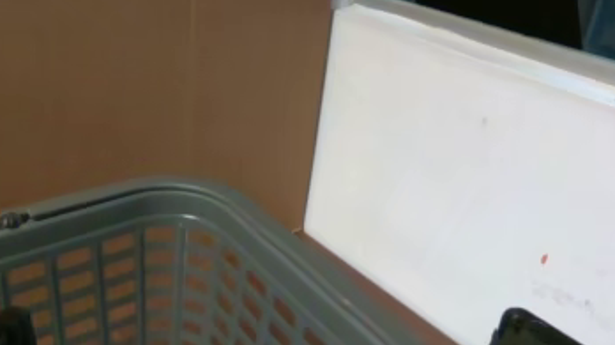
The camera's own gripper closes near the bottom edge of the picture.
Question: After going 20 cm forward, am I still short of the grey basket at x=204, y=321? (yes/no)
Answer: yes

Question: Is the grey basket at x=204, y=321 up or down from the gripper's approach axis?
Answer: Down.

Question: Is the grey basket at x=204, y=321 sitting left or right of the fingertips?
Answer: Left.

